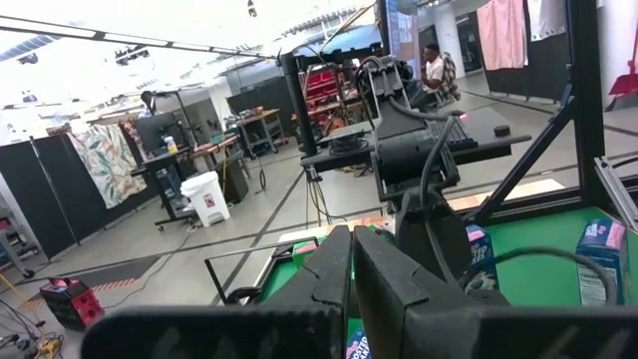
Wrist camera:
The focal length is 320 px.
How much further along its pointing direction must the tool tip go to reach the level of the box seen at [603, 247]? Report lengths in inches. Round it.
About 9 inches
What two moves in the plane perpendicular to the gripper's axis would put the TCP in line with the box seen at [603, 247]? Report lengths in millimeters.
Right by 316 millimeters, down by 142 millimeters
